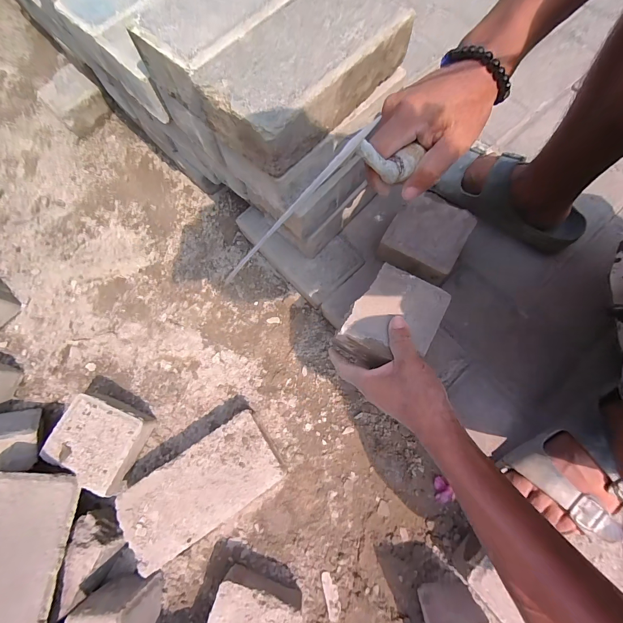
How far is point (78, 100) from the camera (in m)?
0.621
